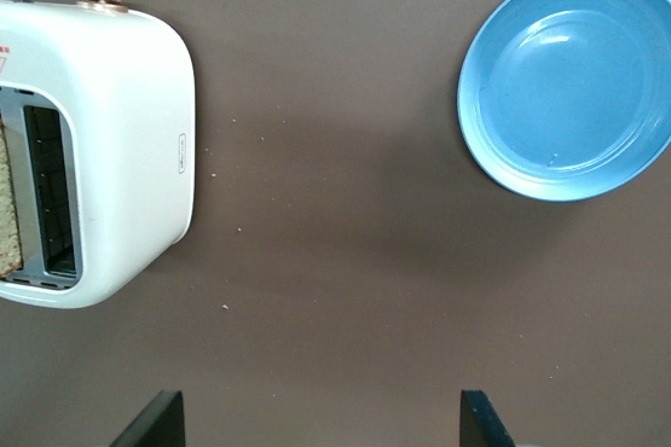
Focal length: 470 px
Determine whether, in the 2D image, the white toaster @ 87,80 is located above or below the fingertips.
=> above
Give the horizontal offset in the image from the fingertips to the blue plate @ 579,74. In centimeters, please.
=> right 21.3
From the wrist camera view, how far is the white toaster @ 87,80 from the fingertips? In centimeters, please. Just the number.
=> 26.3
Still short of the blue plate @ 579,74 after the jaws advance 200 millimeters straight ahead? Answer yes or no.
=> yes
